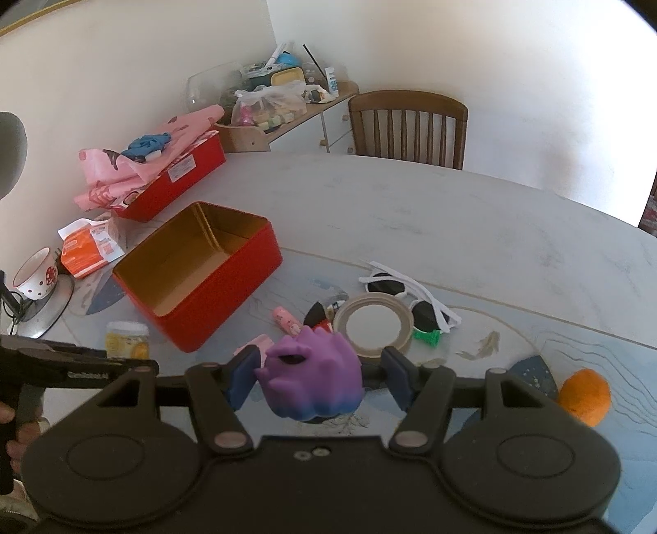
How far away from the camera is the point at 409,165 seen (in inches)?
21.21

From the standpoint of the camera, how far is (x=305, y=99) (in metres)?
0.916

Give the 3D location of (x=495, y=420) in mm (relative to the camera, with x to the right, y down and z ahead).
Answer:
(41, 32, 58)

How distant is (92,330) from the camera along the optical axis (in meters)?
0.376

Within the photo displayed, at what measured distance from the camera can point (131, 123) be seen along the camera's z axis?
0.647 metres

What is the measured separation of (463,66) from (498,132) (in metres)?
0.273

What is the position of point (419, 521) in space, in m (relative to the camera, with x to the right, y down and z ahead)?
(0.016, 0.038, 0.035)

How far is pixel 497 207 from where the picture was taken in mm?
411

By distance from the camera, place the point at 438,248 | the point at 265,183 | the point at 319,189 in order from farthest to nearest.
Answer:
the point at 265,183 > the point at 319,189 > the point at 438,248

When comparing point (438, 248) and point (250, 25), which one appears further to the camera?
point (250, 25)

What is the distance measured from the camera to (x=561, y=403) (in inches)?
7.27

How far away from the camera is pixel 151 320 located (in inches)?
13.22

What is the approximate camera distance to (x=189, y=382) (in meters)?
0.082

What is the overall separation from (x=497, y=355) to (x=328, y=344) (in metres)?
0.217

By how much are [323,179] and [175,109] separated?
0.594 m

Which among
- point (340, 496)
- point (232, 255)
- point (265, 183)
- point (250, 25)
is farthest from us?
point (250, 25)

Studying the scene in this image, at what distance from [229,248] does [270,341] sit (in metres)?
0.193

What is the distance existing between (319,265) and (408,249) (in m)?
0.117

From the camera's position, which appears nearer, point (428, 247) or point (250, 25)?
point (428, 247)

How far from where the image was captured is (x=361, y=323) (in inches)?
11.46

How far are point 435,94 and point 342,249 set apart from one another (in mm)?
847

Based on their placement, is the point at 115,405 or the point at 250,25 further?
the point at 250,25

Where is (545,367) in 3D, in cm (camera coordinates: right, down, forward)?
(21.9, 8.5, 23.1)
